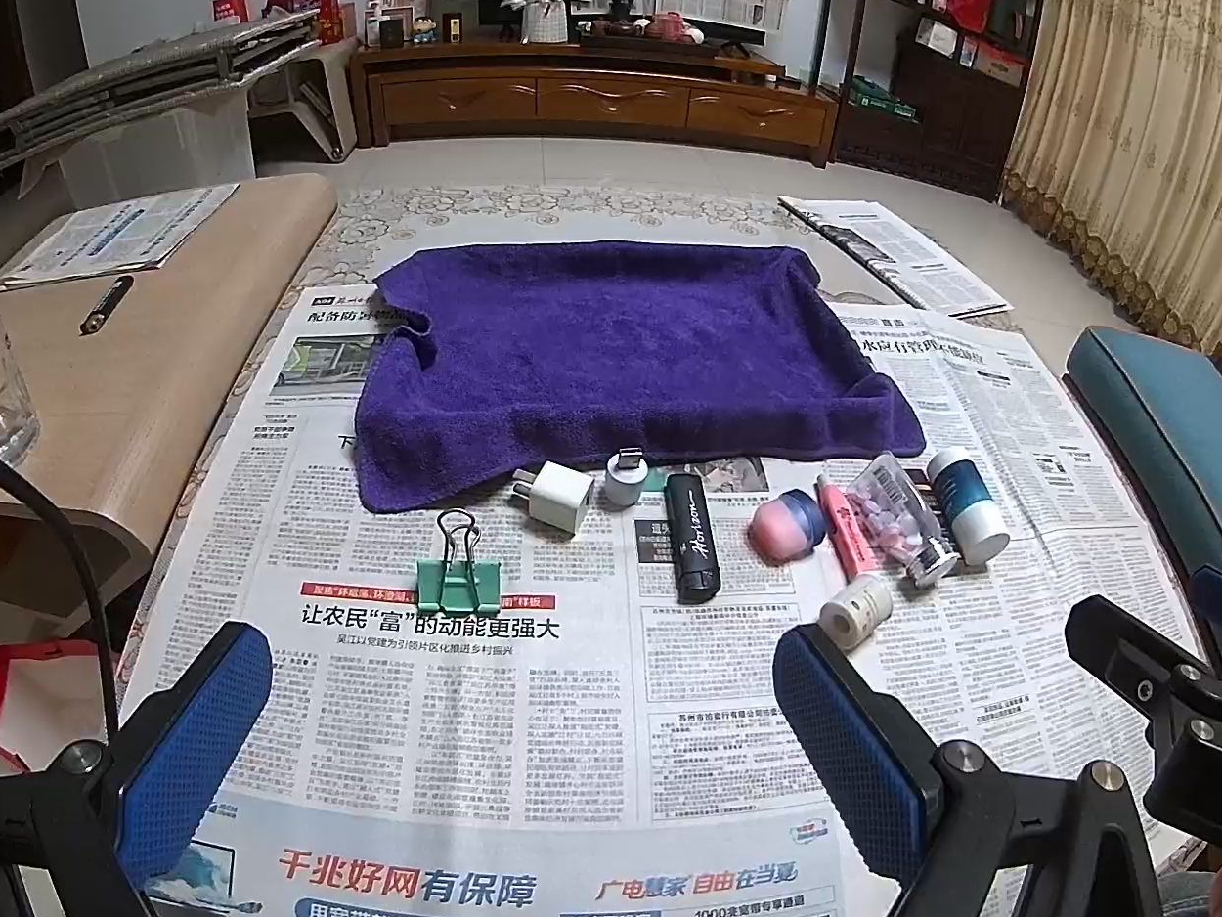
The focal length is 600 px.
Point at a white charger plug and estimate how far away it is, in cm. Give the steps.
Pixel: (561, 499)
Endpoints: (538, 520), (562, 466)
Size in the image = √((562 − 538)² + (520 − 466)²) = 59 px
Actual size ≈ 3.2 cm
Depth = focal length × actual size / size in the image = 600 × 3.2 / 59 = 32.5 cm
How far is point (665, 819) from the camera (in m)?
0.224
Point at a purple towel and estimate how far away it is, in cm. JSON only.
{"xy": [613, 355], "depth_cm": 43.0}
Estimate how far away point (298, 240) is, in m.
0.538
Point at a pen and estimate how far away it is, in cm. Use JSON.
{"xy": [107, 306], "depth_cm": 41.2}
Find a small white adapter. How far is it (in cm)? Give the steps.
Pixel: (625, 477)
Endpoints: (617, 509), (632, 448)
Size in the image = √((632 − 617)² + (509 − 448)²) = 63 px
Actual size ≈ 3.7 cm
Depth = focal length × actual size / size in the image = 600 × 3.7 / 63 = 35.2 cm
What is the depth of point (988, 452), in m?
0.370
